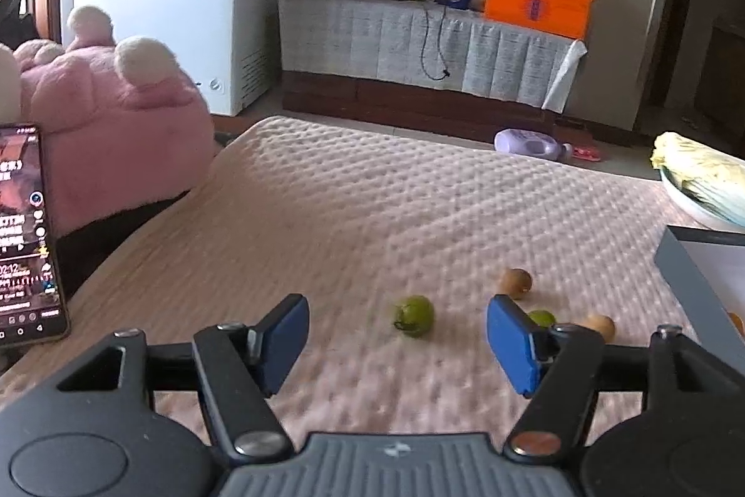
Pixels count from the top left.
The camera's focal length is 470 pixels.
Horizontally in the image, the green fruit at column 416, row 315 is, relative to the pink plush toy, to the right.
In image terms, the vertical direction the green fruit at column 416, row 315 must move to reach the pink plush toy is up.
Which way the green fruit at column 416, row 315 moves to reach the phone, left or right in the image: left.
In image terms, the vertical direction the pink plush toy must move to reach the phone is down.
the pink plush toy is the destination; in depth from the camera, the phone goes farther
